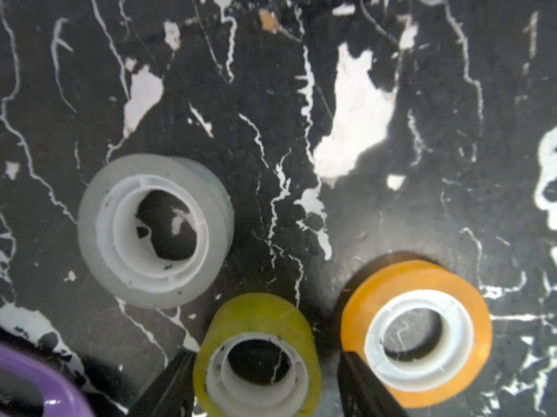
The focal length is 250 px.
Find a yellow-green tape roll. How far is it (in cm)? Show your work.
Location: (258, 410)
Edges: (203, 341), (320, 393)
Apparent size = sqrt((320 - 203)**2 + (393 - 341)**2) = 128 px
Actual size ~ 4.4 cm
Depth = focal length * actual size / apparent size = 250 * 4.4 / 128 = 8.6 cm
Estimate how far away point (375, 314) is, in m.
0.092
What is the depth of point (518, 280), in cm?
9.8
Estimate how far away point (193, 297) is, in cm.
8.2
